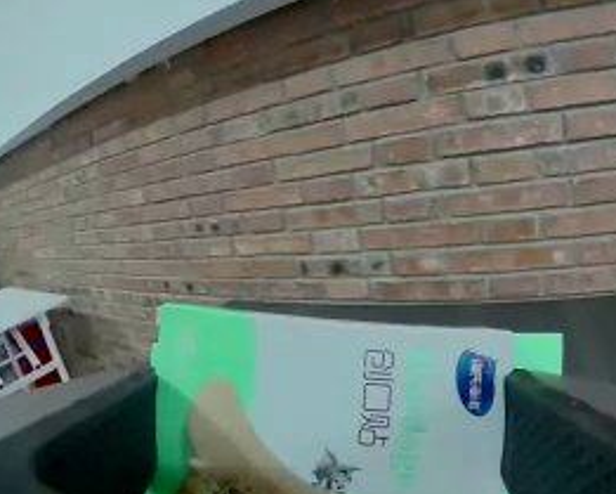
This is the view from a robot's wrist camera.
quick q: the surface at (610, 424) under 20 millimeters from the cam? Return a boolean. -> false
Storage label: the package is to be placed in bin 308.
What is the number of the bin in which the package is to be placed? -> Bin 308
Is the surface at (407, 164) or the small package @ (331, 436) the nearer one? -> the small package @ (331, 436)
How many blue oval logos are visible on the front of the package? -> There is one blue oval logo.
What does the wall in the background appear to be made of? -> The wall appears to be made of bricks.
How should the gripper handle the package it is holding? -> It should hold the package with gentle, even pressure on its sides to avoid crushing it.
